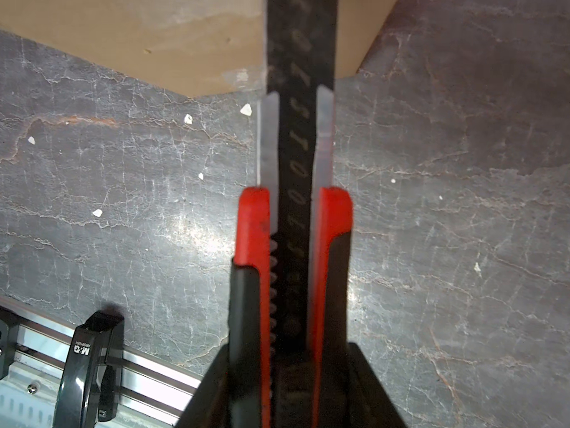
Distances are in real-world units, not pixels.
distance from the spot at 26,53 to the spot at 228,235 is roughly 22 centimetres
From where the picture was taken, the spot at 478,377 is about 25 centimetres away.
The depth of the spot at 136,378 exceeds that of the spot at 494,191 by 7 centimetres.
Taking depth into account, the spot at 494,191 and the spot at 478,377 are 15 centimetres apart.
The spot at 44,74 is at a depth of 23 centimetres.
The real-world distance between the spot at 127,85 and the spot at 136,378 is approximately 26 centimetres.
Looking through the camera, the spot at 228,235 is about 24 centimetres away.
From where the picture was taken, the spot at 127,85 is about 22 centimetres away.
